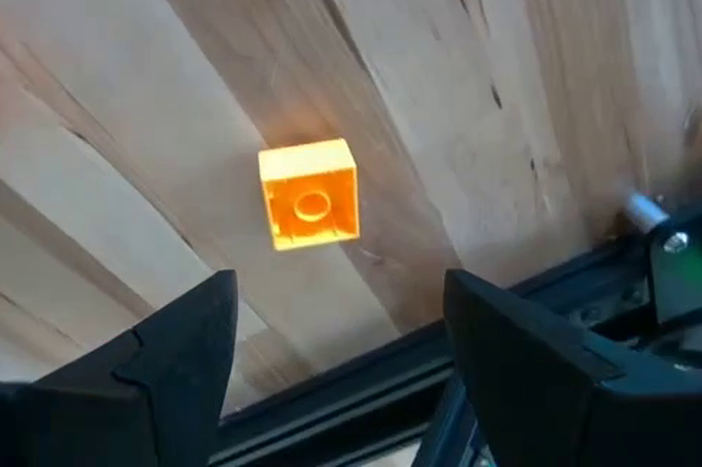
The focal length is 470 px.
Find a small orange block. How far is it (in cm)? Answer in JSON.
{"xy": [307, 170], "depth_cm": 15.5}
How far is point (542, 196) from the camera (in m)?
0.205
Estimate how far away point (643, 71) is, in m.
0.175
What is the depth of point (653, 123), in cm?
19.0
